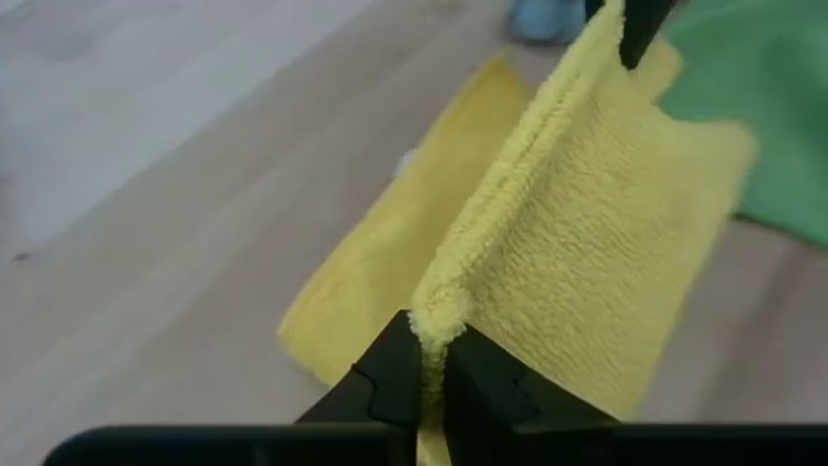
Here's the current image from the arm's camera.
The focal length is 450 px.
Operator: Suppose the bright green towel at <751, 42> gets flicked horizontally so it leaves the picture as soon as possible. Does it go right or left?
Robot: right
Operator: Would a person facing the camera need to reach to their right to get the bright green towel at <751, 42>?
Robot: no
